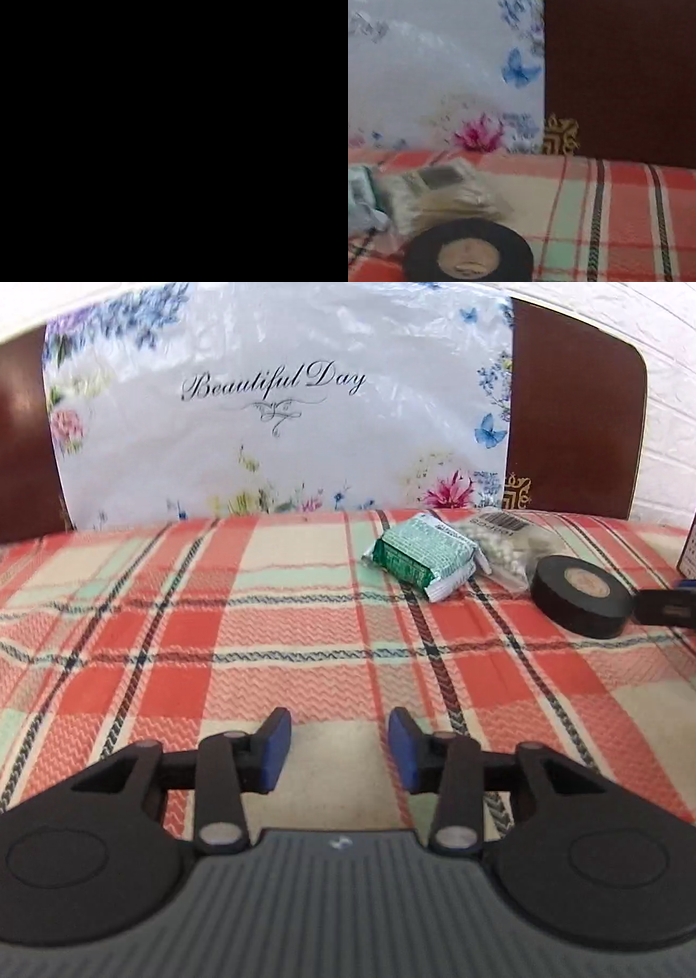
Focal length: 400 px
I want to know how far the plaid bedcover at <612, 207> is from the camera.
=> 29.5 centimetres
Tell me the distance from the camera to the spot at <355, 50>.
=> 38.0 centimetres
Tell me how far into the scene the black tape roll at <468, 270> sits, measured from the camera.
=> 20.8 centimetres
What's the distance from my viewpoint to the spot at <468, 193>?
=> 26.4 centimetres
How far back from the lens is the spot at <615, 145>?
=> 38.4 centimetres
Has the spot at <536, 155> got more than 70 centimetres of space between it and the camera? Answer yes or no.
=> no
